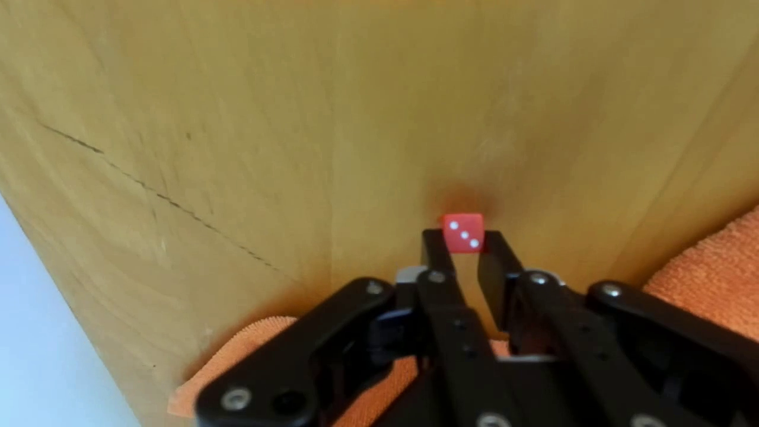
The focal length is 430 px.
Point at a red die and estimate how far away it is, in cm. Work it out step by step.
Position in the image: (465, 232)
Endpoints: (442, 233), (484, 233)
Apparent size = 484 − 442 = 42 px
Real size ≈ 1.6 cm
Distance = focal length × real size / apparent size = 430 × 1.6 / 42 = 16.4 cm
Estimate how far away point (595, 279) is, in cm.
19.7
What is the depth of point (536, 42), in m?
0.13
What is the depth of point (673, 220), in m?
0.17
